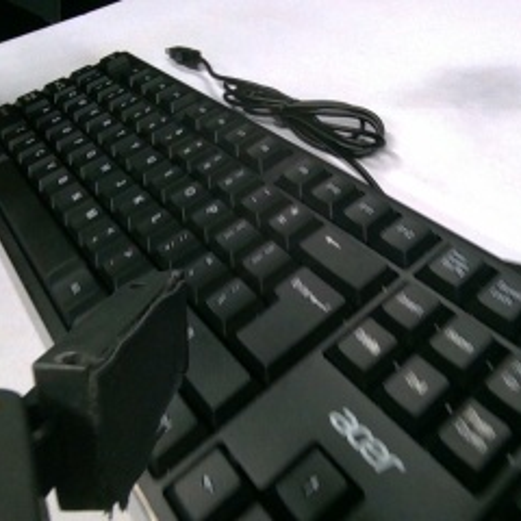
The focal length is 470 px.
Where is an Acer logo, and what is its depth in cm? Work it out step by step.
Position in the image: (365, 443)
Edges: (333, 411), (390, 468)
Size in pixels = sqrt((390 - 333)^2 + (468 - 411)^2) = 81 px
True size: about 2.1 cm
Distance from the camera = focal length * true size / size in pixels = 470 * 2.1 / 81 = 12.2 cm
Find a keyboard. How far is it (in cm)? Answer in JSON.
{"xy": [365, 407], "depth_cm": 12.9}
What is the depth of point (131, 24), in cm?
42.3
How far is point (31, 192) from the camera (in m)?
0.23
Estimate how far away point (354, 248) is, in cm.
16.3
